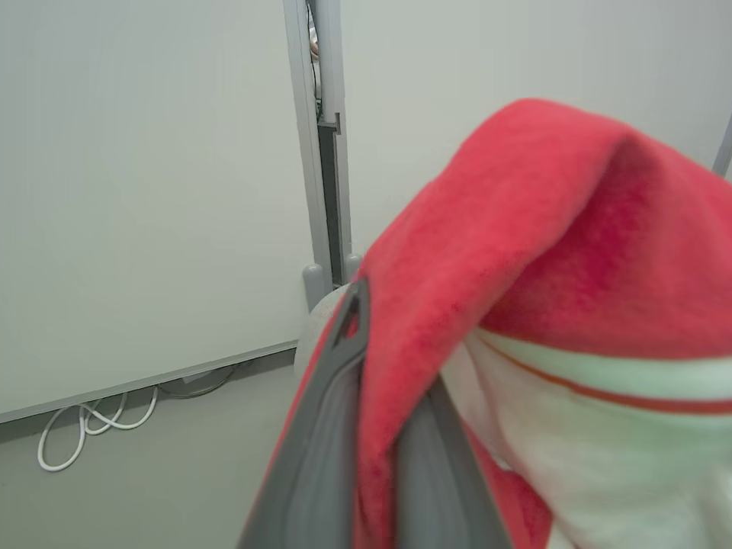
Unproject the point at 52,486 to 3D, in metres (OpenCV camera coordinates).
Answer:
(-0.509, 0.345, 0.598)

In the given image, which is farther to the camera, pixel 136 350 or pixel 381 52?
pixel 136 350

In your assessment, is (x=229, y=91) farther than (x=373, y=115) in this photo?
No

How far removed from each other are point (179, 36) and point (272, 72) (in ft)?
0.41

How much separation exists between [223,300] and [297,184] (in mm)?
246

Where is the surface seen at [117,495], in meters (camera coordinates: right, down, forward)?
(-0.390, 0.347, 0.584)

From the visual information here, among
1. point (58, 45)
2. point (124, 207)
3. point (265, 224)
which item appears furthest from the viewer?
point (265, 224)

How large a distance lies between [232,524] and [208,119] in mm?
584

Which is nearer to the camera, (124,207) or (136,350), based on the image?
(124,207)

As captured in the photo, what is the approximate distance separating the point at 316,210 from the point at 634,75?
728 millimetres

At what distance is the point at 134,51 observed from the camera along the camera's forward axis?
1.566ft

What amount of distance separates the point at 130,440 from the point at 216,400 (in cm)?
15.6

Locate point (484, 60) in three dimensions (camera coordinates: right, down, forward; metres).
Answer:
(0.206, -0.373, 0.632)

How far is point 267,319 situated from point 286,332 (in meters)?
0.05

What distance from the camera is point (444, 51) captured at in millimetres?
606

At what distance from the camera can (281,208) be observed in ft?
2.09

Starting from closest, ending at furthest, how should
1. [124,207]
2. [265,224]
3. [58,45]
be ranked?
[58,45], [124,207], [265,224]

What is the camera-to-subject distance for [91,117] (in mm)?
494

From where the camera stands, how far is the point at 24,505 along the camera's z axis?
0.57 meters

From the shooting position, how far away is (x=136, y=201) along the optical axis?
21.93 inches

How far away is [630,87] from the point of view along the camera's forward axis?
0.75 meters

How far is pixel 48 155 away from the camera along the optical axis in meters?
0.50

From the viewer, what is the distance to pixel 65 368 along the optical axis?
0.63m
